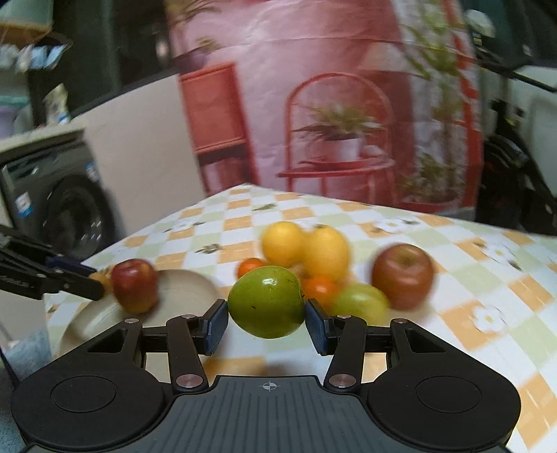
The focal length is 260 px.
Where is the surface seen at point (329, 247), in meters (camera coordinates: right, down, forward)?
(0.060, 0.003, 0.248)

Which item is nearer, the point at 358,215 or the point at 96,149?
the point at 358,215

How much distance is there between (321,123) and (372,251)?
65.7 centimetres

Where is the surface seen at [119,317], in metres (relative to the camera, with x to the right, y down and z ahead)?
(-0.177, 0.087, 0.267)

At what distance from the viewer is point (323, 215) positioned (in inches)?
17.61

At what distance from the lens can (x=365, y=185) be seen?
919mm

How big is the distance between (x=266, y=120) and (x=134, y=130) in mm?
706

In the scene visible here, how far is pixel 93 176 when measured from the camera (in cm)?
108.7

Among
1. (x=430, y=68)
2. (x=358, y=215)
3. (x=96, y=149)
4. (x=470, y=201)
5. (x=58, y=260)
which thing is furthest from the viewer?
(x=96, y=149)

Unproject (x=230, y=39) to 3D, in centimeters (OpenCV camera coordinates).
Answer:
(-12.4, -68.6, 66.6)

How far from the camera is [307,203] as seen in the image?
0.508 meters

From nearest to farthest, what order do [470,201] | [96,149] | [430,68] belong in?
1. [430,68]
2. [470,201]
3. [96,149]

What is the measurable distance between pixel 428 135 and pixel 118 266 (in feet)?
3.525

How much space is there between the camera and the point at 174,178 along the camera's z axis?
1180 millimetres

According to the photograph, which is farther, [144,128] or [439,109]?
[144,128]

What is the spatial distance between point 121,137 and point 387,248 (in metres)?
1.313

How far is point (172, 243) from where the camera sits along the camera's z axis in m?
0.442

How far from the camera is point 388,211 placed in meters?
0.419

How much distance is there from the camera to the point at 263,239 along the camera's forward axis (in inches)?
12.06

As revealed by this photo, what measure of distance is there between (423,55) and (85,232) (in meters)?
1.710

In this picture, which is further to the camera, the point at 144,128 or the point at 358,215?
the point at 144,128

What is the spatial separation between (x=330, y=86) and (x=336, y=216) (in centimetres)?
59.4

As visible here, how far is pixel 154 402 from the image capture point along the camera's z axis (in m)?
0.046
